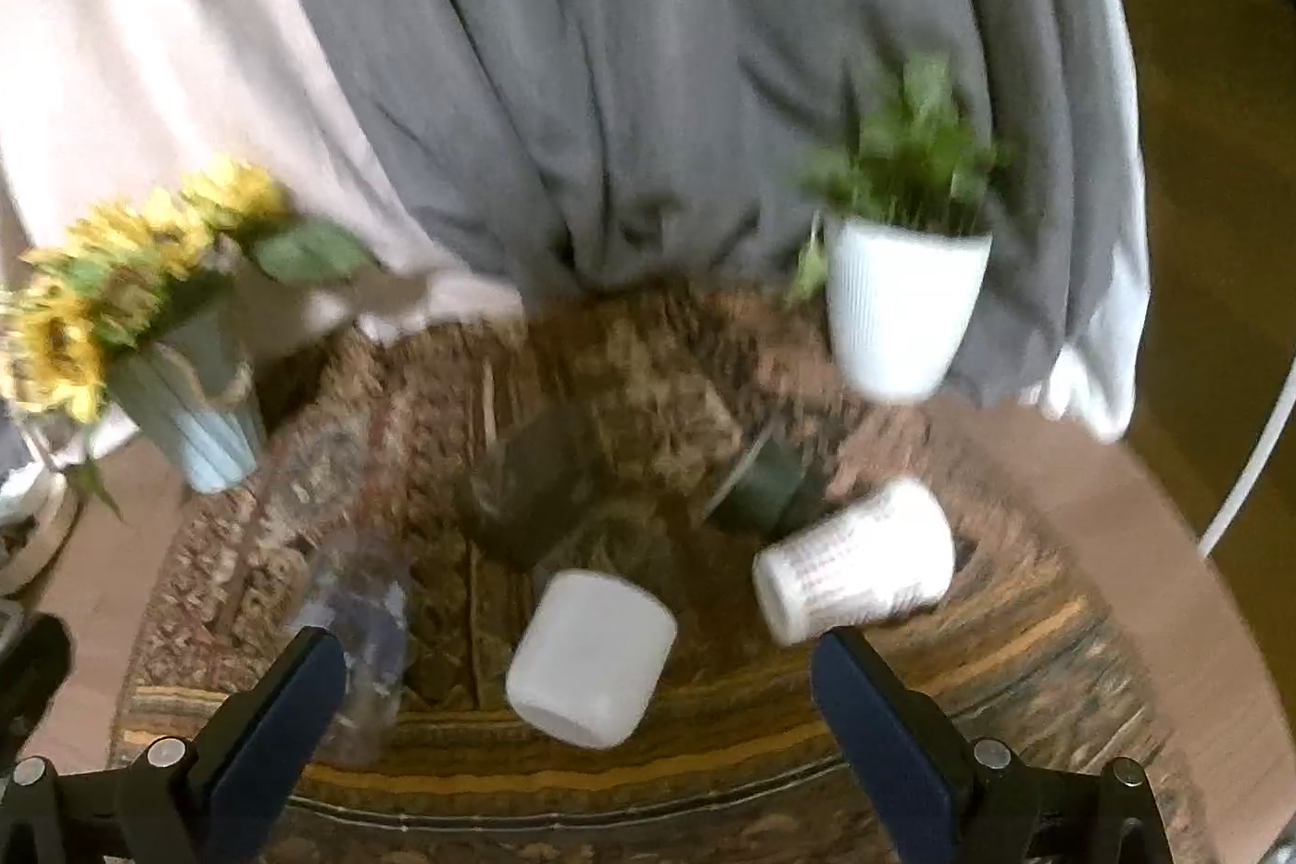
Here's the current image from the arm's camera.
Which object is smaller, the white cup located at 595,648 or the white planter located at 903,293, in terms of real physical size? Answer in JSON. -> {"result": "white cup"}
With respect to the image's vertical axis, is the sunflower pot located at 188,385 displaced down or up from the white cup? Answer in JSON. -> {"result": "up"}
In the camera's frame, what displacement brings the white planter located at 903,293 to where the white cup located at 595,648 is? Give left/right, up/down and forward/back. Answer in m. Positive means right and down and forward. Answer in JSON. -> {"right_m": -0.231, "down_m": 0.207, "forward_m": -0.110}
From the viewpoint of the camera, is the white planter to the right or left of the sunflower pot located at 188,385? Answer in JSON. -> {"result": "right"}
To get to the white cup, which way along the depth axis does the sunflower pot located at 188,385 move, closer to the camera or farther from it? Answer in JSON. -> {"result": "closer"}
